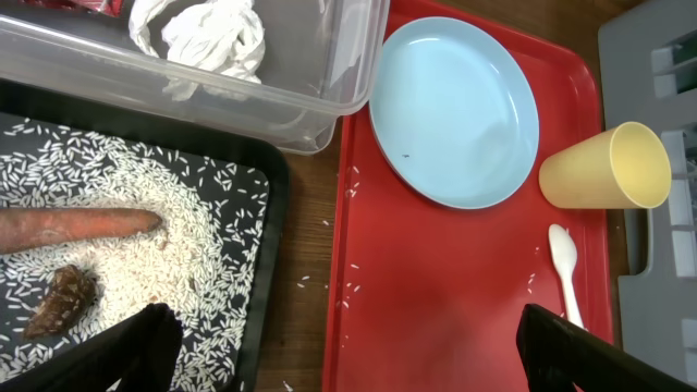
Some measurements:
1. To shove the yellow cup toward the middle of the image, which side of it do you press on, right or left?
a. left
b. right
b. right
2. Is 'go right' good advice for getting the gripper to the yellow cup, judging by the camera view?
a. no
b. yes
b. yes
